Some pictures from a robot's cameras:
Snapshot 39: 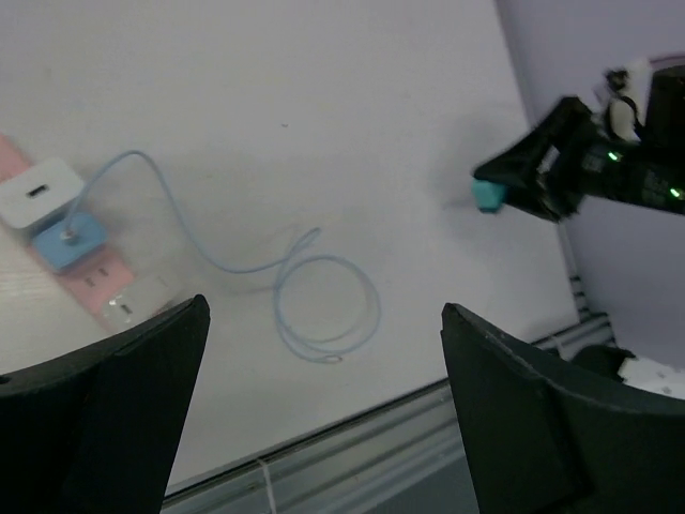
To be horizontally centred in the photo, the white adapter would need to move right.
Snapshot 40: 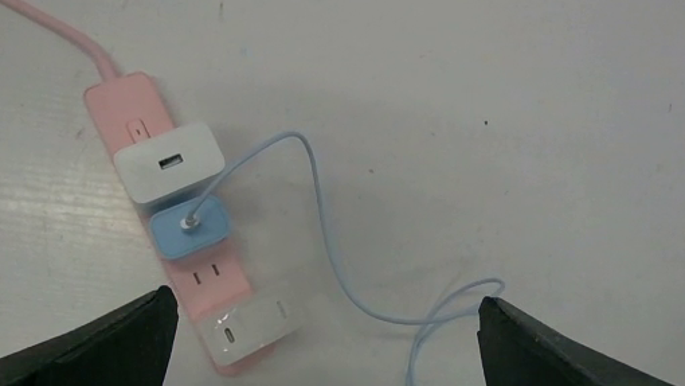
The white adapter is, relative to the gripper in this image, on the left.
